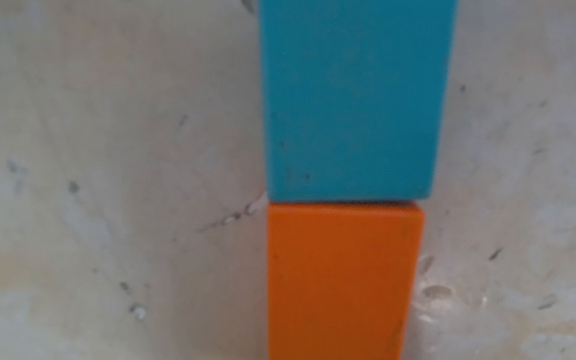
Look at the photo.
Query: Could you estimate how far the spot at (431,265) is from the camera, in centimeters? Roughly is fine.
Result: 8
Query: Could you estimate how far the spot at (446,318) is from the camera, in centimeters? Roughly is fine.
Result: 8
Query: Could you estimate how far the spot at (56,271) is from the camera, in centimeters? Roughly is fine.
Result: 8
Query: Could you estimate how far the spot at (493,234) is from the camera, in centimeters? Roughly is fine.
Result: 7
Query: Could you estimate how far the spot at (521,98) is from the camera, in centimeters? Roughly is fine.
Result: 7
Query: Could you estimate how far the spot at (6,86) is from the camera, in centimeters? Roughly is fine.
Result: 7
